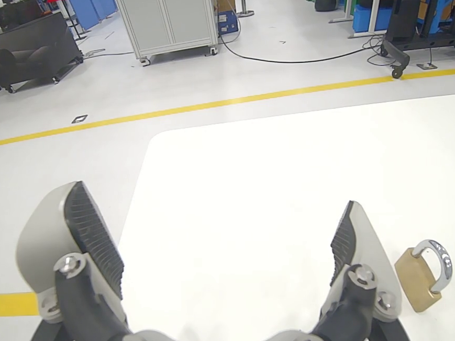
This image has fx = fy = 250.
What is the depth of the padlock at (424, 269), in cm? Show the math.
True size ≈ 4.3 cm
Endpoints: (412, 247), (439, 298)
Size in pixels = √((439 - 412)² + (298 - 247)²) = 58 px
Depth = focal length × true size / size in pixels = 250 × 4.3 / 58 = 18.5 cm
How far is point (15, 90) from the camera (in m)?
3.227
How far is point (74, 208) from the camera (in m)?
0.092
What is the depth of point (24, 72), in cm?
291.3
